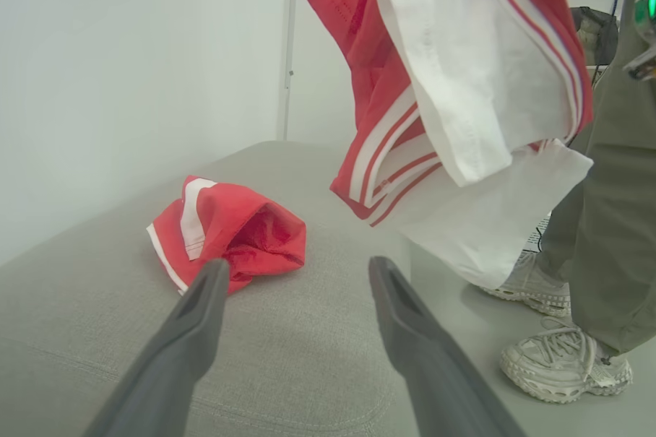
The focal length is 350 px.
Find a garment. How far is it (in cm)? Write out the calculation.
Pixel: (222, 222)
Edge pixels: (157, 254), (283, 207)
Apparent size = √((283 − 157)² + (254 − 207)²) = 134 px
True size ≈ 15.6 cm
Distance = focal length × true size ÷ apparent size = 350 × 15.6 ÷ 134 = 40.7 cm
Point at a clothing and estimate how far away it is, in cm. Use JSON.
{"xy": [456, 37], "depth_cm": 18.2}
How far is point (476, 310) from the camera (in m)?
0.952
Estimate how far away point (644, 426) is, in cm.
62.4
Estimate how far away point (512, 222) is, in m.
0.255
